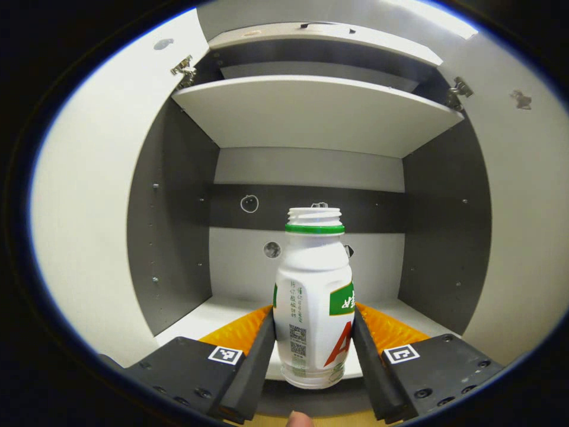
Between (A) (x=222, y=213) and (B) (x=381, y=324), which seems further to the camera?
(A) (x=222, y=213)

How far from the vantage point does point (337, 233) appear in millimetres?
110

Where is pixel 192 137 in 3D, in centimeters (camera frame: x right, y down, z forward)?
(-19.1, -17.2, 32.4)

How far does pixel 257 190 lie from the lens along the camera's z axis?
0.45 meters

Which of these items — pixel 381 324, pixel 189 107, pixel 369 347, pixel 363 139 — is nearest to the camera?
pixel 369 347

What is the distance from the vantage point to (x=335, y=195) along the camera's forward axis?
1.419 ft

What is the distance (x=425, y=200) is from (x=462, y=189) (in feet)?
0.39

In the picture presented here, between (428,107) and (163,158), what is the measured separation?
0.44m

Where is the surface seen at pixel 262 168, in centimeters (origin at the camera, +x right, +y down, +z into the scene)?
(-5.5, -12.5, 45.2)

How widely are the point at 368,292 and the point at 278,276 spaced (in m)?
0.40

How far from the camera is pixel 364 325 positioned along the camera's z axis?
0.10m

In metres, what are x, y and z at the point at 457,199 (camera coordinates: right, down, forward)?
(0.292, -0.030, 0.222)

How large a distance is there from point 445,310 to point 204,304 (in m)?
0.51

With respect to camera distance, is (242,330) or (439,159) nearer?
(242,330)

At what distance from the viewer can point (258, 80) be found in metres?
0.21

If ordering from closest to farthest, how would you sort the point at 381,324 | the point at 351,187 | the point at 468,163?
the point at 381,324, the point at 468,163, the point at 351,187

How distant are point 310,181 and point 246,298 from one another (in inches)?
14.26

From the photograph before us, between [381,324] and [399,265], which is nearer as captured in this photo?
[381,324]

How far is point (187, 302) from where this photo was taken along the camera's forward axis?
315mm

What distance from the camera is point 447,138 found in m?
0.23

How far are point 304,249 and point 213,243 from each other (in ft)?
1.28

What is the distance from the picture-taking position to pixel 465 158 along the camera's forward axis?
0.632ft

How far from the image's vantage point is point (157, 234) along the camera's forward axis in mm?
252
